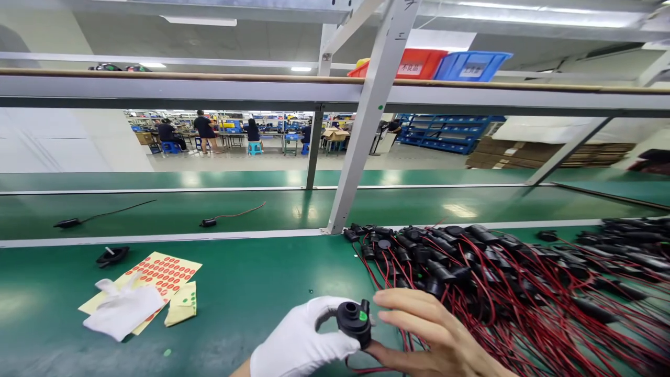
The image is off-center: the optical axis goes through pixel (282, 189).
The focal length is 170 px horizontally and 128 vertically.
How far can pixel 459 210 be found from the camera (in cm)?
157.2

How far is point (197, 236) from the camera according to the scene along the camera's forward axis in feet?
1.836

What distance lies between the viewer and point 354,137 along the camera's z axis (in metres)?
0.392

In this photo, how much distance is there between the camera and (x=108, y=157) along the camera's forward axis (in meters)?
2.004

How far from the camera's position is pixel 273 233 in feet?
1.930

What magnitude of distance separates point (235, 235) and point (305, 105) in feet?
2.380

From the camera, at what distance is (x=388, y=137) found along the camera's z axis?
508.9 centimetres

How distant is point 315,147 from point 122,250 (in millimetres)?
869

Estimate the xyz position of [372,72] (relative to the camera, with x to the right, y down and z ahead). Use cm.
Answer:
(16.9, -29.4, 31.3)

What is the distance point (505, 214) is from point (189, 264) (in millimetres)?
2085

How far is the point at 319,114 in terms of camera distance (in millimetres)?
720

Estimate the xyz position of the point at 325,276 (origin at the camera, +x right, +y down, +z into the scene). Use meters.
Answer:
(0.110, 0.303, 0.430)

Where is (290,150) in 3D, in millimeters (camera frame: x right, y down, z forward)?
(220, -1550, 5017)

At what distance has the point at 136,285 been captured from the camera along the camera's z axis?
15.61 inches

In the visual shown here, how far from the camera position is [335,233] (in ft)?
1.906
